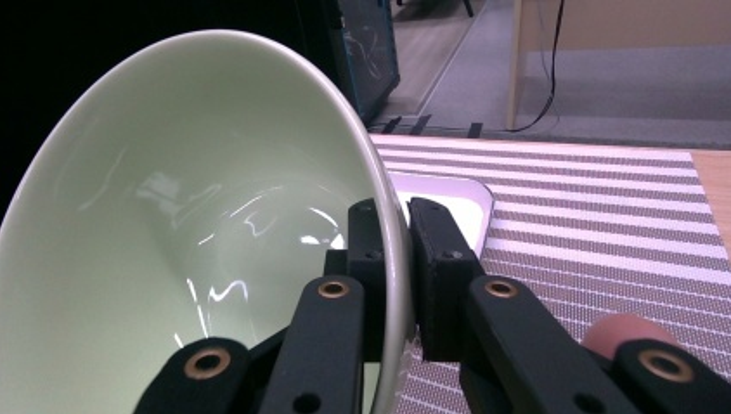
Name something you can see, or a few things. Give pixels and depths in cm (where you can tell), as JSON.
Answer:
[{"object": "white dish", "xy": [447, 196]}, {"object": "bowl", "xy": [196, 226], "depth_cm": 17.9}]

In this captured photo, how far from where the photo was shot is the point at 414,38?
2596 mm

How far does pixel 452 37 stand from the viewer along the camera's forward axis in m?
2.486

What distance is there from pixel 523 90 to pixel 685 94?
0.623 m

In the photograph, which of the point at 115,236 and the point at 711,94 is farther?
the point at 711,94

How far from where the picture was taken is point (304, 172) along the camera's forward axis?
165mm

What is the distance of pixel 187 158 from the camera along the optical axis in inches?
6.75

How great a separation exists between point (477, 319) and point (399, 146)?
37.0cm

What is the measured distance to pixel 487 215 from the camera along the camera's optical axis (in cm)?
29.9

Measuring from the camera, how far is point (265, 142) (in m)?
0.166

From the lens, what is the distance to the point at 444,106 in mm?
1804

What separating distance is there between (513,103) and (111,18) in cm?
136.4

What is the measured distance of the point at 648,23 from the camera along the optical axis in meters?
1.163

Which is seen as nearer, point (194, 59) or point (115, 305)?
point (194, 59)

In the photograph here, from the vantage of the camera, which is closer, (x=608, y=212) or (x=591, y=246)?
(x=591, y=246)

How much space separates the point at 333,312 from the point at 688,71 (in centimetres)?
225.7

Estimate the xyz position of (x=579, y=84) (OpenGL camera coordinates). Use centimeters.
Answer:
(100.6, 57.9, -176.3)

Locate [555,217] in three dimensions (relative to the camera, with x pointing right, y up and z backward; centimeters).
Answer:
(15.3, -0.8, -30.2)
